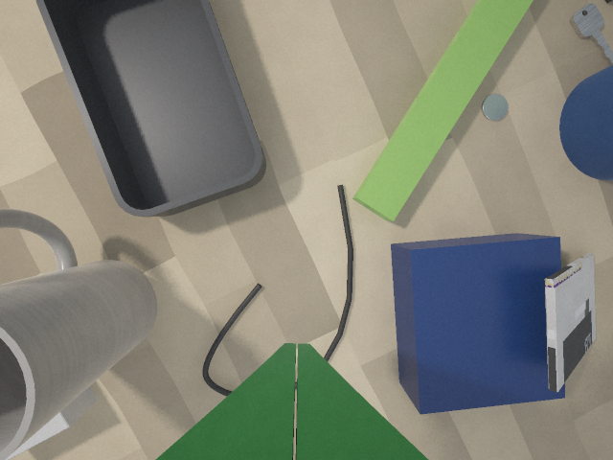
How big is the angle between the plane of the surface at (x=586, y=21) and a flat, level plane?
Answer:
About 1 deg
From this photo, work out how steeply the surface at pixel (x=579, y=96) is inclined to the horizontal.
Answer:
About 87 deg
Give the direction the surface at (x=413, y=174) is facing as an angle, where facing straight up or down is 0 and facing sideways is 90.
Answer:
About 0 deg
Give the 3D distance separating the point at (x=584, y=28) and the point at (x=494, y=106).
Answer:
About 0.084 m
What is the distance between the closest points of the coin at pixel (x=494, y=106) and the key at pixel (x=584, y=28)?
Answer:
About 0.071 m
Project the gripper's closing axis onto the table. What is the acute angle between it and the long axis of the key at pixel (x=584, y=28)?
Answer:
About 52 deg
